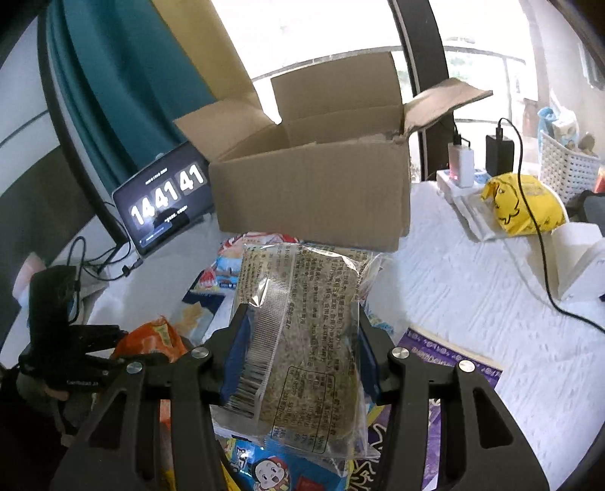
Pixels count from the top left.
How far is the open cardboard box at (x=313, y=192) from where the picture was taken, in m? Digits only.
0.255
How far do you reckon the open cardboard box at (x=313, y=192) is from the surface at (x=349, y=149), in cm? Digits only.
6.3
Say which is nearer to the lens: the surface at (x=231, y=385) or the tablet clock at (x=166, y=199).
surface at (x=231, y=385)
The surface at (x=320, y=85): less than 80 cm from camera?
yes
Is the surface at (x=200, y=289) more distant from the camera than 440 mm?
no
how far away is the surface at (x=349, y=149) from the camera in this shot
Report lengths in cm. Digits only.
21.7
